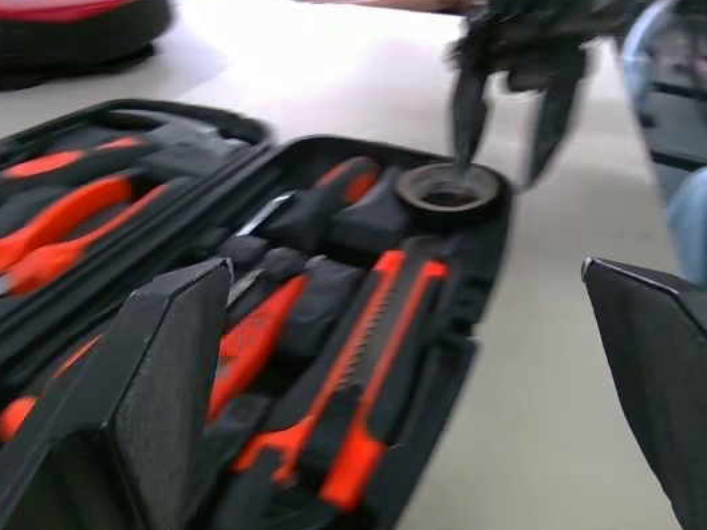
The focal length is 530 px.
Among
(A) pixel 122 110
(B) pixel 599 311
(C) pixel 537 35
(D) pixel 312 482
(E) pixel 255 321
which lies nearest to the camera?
(B) pixel 599 311

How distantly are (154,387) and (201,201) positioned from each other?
0.644ft

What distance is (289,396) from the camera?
0.577ft

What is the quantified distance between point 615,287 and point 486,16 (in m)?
0.205

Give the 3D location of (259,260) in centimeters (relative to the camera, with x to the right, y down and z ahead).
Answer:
(-4.0, -0.2, 22.8)

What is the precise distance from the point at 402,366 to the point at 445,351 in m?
0.016

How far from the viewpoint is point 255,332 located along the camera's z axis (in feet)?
0.636

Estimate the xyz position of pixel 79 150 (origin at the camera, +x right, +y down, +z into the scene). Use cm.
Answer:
(-15.0, -6.3, 28.9)

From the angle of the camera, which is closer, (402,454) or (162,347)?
(162,347)

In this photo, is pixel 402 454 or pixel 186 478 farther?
pixel 402 454

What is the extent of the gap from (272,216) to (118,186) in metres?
0.080

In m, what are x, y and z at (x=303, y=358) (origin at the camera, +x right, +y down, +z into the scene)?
(-0.018, 0.033, 0.191)

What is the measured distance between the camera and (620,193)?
1.073 ft

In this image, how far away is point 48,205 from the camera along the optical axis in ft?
0.807

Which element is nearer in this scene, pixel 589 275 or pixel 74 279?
pixel 589 275

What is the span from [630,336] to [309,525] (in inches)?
3.90

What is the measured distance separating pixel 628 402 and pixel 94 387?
0.080 metres

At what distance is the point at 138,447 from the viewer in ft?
0.209

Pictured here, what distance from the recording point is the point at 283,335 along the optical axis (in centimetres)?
19.6

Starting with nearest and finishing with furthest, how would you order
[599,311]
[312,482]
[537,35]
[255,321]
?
[599,311]
[312,482]
[255,321]
[537,35]

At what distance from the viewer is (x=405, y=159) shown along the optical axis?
0.300 meters

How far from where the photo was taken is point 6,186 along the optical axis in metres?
0.256

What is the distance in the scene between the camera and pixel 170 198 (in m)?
0.251
